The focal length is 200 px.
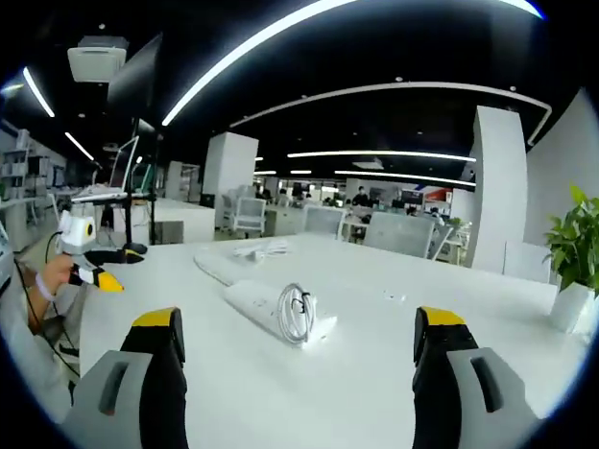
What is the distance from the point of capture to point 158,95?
2.60 meters

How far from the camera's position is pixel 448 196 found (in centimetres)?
378.2

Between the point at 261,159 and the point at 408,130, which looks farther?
the point at 261,159

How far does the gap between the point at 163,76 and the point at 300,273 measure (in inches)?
147.19

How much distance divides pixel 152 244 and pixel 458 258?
3293 mm

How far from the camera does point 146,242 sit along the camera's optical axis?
1.61m

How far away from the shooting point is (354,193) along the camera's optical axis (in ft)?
14.85

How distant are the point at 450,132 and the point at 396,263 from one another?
3582mm

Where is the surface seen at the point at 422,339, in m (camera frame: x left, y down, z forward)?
(-0.062, 0.058, 0.076)

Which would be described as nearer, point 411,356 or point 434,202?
point 411,356

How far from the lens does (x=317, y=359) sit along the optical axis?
23.7cm

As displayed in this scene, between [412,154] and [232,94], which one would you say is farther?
[412,154]

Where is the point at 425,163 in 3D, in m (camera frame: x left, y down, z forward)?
(-2.993, -1.448, 3.973)

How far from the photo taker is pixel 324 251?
0.89 meters

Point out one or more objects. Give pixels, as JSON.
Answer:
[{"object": "power strip", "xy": [274, 306]}, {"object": "coiled cable", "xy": [298, 313]}]

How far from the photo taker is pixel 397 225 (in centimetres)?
116.9

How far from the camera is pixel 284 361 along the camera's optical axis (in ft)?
0.74

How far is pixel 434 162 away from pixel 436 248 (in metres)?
3.39
